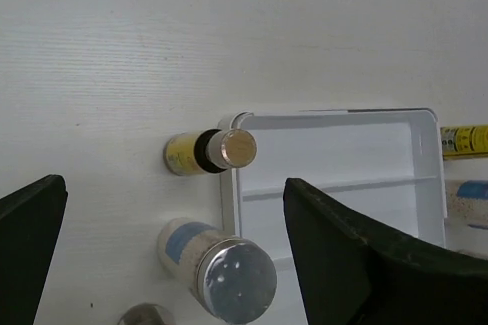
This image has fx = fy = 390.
- Straight-line distance, gripper fingertips to the white stepped plastic tray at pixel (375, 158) (centimetres)?
- 41.2 cm.
- Straight-line distance, gripper fingertips to the silver cap at pixel (237, 272) (centimetres)?
- 15.0 cm.
